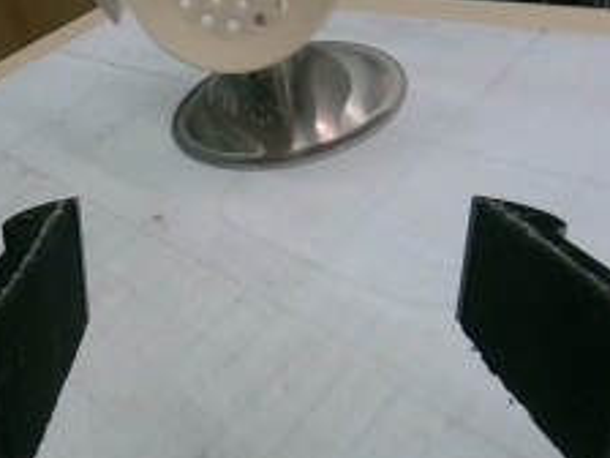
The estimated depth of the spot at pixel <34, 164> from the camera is 375 millimeters.
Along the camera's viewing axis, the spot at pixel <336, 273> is 257 millimeters out.
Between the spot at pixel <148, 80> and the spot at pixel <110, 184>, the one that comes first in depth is the spot at pixel <110, 184>.
